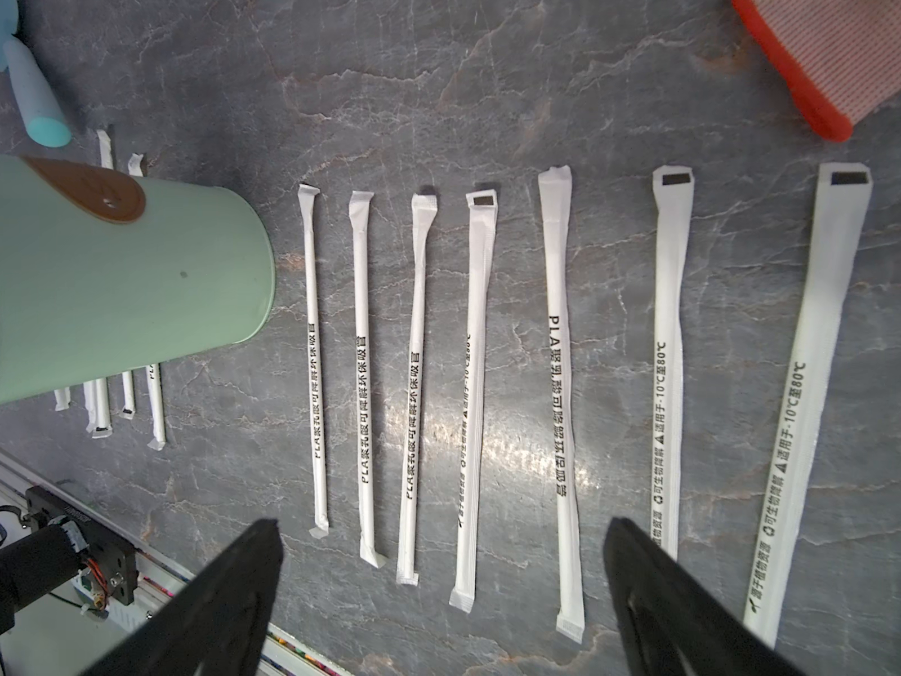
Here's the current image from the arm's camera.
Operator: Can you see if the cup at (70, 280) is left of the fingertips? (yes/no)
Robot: yes
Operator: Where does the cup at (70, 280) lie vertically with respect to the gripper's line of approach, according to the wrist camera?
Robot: up by 3.3cm
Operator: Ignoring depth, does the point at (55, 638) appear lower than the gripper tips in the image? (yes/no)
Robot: yes
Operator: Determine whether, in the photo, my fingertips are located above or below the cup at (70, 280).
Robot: below
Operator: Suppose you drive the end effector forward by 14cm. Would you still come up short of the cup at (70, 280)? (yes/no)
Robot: no
